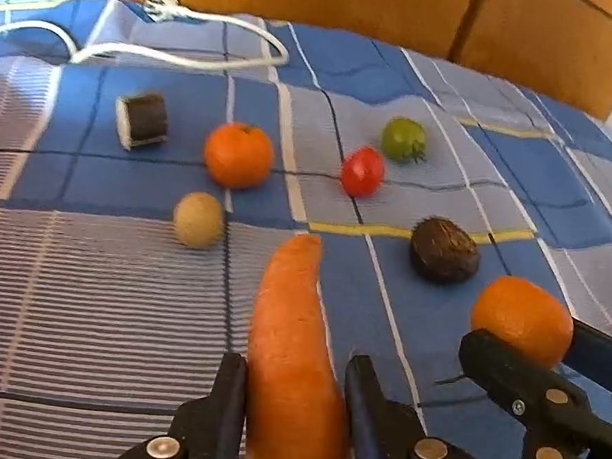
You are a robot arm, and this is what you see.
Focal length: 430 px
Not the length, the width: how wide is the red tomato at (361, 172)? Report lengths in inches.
1.0 in

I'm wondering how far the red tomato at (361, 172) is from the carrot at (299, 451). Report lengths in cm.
18.3 cm

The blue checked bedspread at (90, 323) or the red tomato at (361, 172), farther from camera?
the red tomato

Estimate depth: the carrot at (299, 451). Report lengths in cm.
9.3 cm

